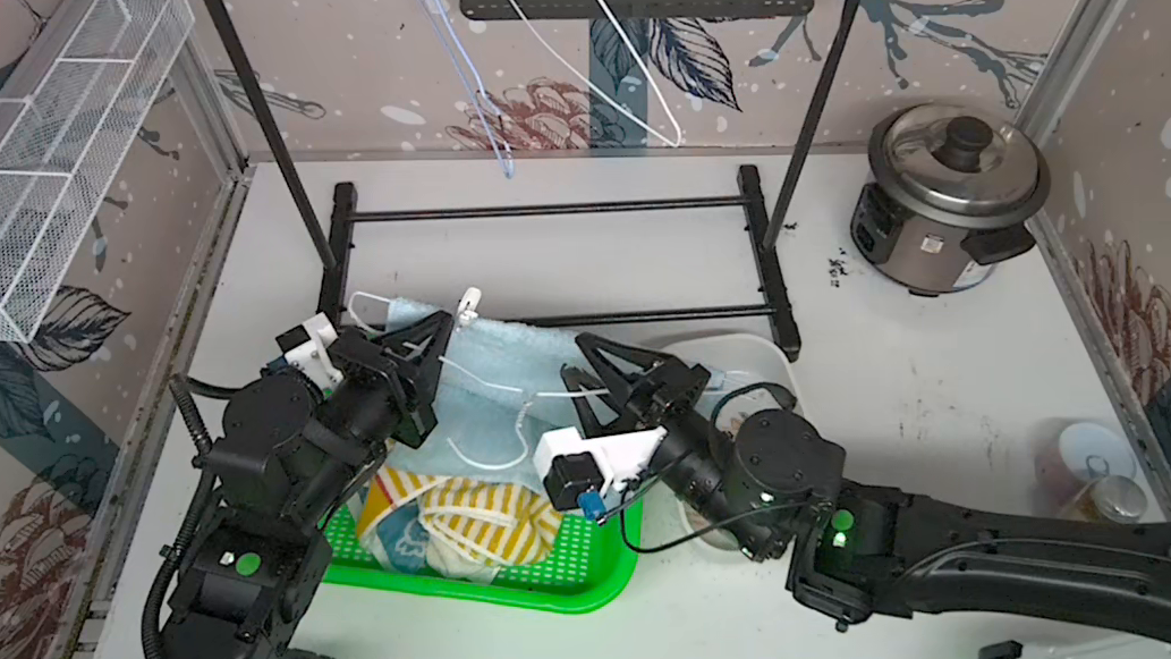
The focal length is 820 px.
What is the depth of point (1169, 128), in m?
0.938
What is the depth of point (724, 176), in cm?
122.0
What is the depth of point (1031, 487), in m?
0.909
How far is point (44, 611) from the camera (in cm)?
85.4
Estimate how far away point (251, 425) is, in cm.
54.0
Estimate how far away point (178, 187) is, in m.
1.153
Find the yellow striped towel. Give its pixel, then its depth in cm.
(490, 525), 81.9 cm
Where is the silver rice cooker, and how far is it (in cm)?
(955, 188), 94.5 cm
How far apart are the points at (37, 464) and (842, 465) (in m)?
0.808
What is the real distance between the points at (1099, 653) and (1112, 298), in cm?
61.1
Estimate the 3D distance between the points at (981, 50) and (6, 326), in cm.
118.2
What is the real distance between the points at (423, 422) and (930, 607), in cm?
39.1
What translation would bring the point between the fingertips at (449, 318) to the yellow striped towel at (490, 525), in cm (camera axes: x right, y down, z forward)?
2.6, 21.7, 9.1
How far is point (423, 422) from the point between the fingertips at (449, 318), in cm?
9.7
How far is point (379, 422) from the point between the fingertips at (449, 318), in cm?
12.1
